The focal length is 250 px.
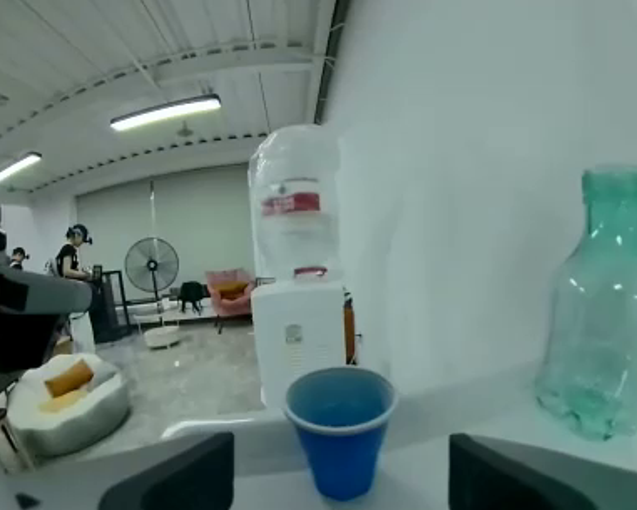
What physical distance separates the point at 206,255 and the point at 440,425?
172.16 inches

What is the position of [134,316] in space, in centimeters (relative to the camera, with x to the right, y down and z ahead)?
(-297.8, 86.5, 351.5)

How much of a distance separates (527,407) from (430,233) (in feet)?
1.961

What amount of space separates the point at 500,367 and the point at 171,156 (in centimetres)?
498.1

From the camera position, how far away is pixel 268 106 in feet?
10.479

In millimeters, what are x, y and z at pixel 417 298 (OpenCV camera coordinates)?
(336, 140, 811)

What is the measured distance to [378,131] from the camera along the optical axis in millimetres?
1151

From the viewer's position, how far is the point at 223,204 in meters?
4.110

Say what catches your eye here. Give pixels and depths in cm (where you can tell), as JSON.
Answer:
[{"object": "blue cup", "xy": [341, 428], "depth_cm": 11.4}, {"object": "green-tinted glass bottle", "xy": [607, 308]}, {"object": "white water dispenser", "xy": [300, 286]}]

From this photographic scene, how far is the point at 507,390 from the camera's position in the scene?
0.716 ft

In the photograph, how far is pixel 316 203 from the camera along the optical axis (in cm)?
78.2

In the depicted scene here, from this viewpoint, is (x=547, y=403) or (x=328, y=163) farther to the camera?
(x=328, y=163)

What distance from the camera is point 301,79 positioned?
268.2cm

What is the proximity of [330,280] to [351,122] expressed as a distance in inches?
52.17

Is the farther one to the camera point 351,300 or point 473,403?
point 351,300

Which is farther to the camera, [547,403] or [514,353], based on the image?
[514,353]

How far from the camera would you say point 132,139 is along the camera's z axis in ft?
11.139

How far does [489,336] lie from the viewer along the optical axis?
45.0 cm
